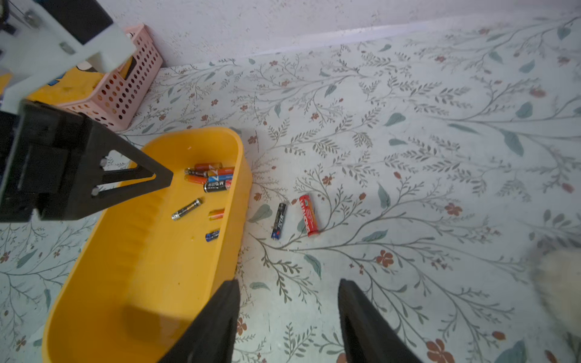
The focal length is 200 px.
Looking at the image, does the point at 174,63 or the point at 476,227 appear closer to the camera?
the point at 476,227

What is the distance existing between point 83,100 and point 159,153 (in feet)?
0.686

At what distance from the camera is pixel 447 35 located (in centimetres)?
35.5

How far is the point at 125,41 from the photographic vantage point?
0.160 meters

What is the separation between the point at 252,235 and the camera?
255 millimetres

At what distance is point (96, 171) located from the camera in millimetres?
139

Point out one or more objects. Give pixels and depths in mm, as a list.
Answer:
- red battery (308, 214): 239 mm

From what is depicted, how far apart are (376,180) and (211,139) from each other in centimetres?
22.5

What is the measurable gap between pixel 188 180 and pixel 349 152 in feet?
0.799

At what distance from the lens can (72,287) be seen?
205 mm

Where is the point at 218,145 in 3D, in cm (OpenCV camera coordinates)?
(-9.8, -4.3, 29.0)

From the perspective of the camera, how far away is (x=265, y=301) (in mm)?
216

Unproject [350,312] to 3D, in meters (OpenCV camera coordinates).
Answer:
(0.023, 0.047, 0.075)

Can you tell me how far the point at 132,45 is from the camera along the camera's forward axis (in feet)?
0.536

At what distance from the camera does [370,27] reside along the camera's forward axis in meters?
0.415

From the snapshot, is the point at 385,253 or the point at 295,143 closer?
the point at 385,253

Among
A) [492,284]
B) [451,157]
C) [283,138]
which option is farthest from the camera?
[283,138]
